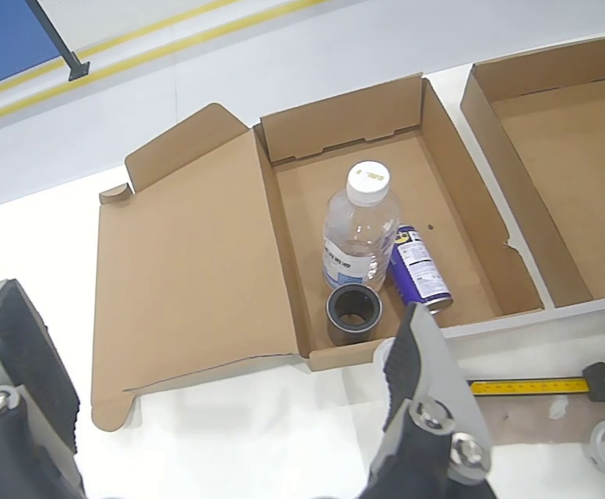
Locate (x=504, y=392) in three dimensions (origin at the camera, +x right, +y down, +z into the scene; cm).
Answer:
(19.0, 13.5, 38.1)

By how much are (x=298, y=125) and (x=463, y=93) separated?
0.702 feet

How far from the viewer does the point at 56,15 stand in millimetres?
1947

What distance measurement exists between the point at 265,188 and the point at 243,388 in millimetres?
236

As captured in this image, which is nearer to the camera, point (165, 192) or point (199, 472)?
point (199, 472)

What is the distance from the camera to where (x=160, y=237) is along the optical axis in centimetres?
47.9

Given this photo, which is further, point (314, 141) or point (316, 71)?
point (316, 71)

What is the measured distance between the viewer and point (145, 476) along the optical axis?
360 millimetres

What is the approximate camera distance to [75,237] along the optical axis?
0.525 metres

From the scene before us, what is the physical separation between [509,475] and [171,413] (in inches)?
13.25

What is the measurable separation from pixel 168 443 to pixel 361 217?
313 millimetres

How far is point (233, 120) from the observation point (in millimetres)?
491

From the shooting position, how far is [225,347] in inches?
14.85

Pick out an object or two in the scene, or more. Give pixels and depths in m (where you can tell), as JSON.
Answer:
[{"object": "black cylinder", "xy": [353, 317], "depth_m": 0.388}, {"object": "clear bottle", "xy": [360, 223]}, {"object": "blue spray can", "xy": [420, 267], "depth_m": 0.410}]

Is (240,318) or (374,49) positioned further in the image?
(374,49)

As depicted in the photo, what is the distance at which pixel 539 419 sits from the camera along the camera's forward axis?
14.76 inches

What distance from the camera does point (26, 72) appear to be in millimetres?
2148

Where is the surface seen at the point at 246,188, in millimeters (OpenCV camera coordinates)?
(-68, -75, 462)
